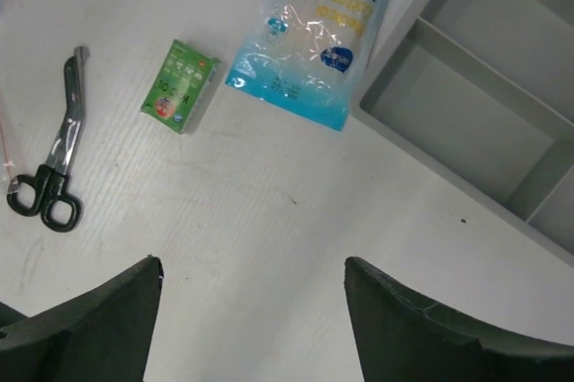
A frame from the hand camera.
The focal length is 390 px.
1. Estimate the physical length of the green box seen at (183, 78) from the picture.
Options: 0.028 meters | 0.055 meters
0.055 meters
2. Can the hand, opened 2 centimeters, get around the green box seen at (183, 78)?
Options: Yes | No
No
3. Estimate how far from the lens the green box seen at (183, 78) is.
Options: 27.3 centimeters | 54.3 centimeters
27.3 centimeters
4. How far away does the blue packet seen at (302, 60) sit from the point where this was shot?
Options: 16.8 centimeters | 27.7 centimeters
27.7 centimeters
